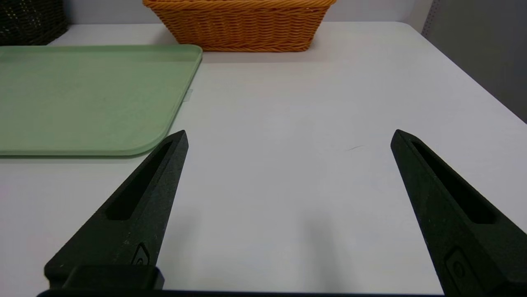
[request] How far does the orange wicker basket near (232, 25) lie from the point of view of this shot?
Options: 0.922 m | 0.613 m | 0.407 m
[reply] 0.407 m
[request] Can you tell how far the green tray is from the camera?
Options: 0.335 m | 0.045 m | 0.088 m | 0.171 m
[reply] 0.335 m
